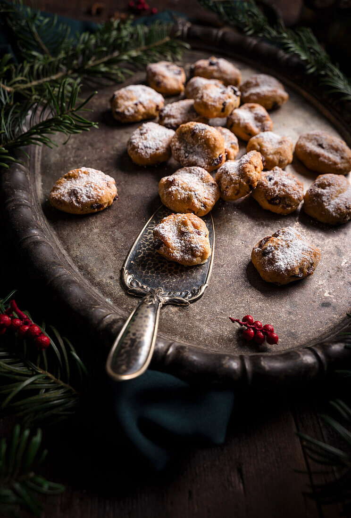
Q1. The red berry cluster at (257,330) is bigger or the sugar-dusted pastry at (83,191) is bigger?
A1. the sugar-dusted pastry

Q2. Would a 6 cm slot accommodate the ornate server handle at (135,340) widthwise? (yes/no)
A2. yes

Q3. How wide does the silver cake server at (154,295) measure?
A3. 5.7 cm

Q4. Is the ornate server handle at (135,340) or the sugar-dusted pastry at (83,191) the nearer one?
A4. the ornate server handle

